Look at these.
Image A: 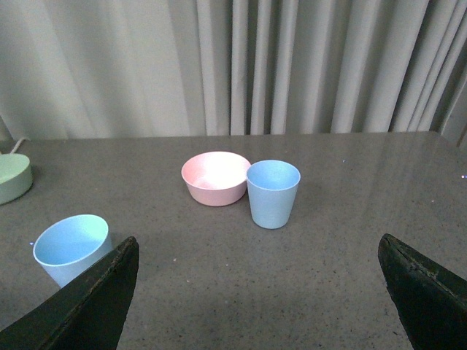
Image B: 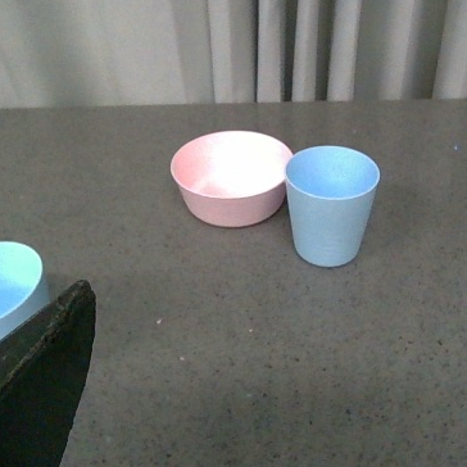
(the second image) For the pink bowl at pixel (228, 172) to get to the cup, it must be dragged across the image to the right.
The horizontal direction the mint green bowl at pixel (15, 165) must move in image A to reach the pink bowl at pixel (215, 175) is right.
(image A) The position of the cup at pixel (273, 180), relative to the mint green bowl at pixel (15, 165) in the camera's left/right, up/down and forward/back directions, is 49 centimetres right, 3 centimetres down and 10 centimetres back.
